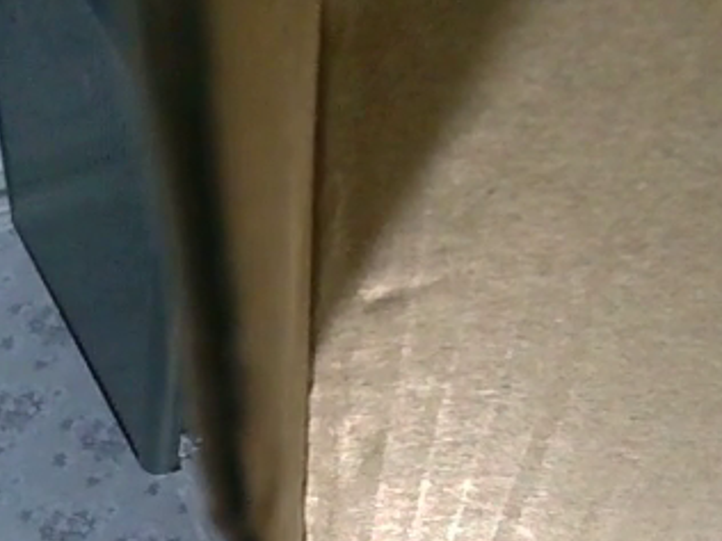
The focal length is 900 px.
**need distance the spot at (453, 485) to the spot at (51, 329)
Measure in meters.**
0.752

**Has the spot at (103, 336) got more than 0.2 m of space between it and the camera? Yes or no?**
yes

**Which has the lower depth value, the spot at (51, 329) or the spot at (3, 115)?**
spot at (3, 115)

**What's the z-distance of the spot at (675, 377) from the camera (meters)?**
0.088

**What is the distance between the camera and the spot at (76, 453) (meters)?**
0.758

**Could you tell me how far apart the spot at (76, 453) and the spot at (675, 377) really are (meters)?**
0.743

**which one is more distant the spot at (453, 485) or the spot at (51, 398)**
spot at (51, 398)

